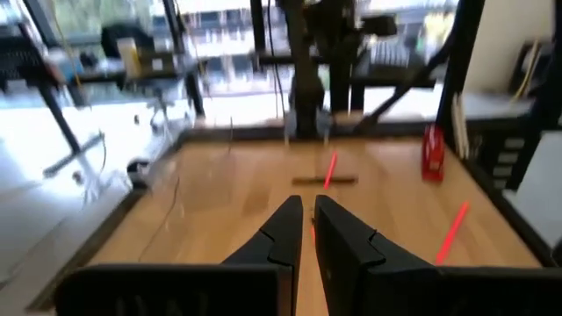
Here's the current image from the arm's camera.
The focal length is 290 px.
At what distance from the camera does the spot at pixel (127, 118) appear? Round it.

~358 cm.

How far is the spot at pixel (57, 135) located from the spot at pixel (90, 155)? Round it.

~91 cm.

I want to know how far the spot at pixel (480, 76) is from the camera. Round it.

~290 cm.

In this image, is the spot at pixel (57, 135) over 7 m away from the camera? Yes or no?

No.

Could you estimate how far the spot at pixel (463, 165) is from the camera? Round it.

~63 cm.

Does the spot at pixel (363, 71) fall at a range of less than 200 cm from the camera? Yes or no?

Yes.

